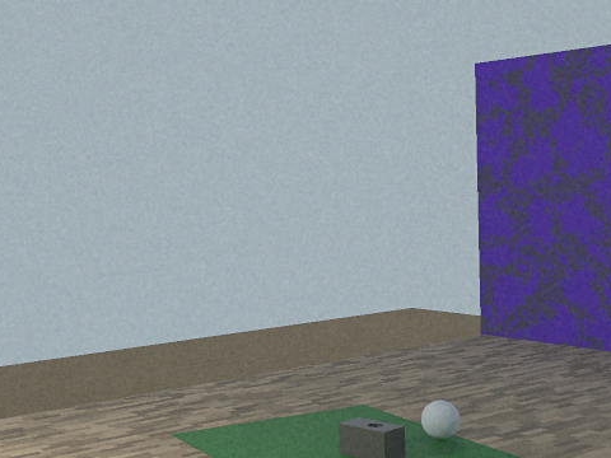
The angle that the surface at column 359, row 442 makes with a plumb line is 0 deg.
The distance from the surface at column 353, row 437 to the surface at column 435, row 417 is 10.4cm.
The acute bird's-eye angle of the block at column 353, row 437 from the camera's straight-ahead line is 46 deg.
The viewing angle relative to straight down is 87 deg.
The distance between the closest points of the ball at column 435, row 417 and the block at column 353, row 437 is 6.2cm.
